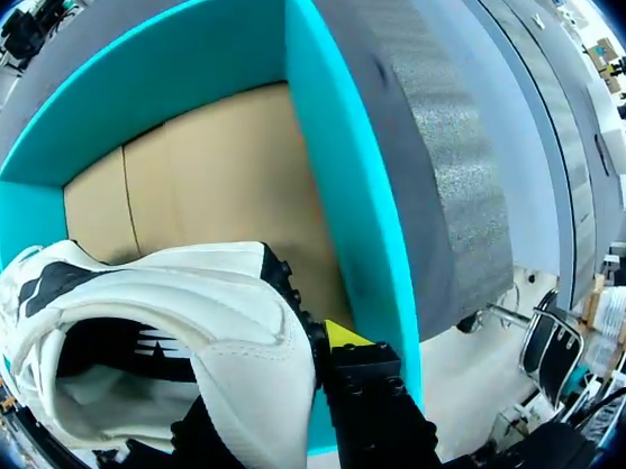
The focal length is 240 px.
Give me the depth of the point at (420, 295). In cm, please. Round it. 24 centimetres
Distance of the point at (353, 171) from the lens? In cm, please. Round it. 11 centimetres
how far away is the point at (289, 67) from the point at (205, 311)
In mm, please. 214 millimetres
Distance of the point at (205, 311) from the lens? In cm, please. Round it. 7 centimetres
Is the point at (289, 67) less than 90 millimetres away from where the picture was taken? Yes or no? no
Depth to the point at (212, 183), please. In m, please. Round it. 0.22 metres
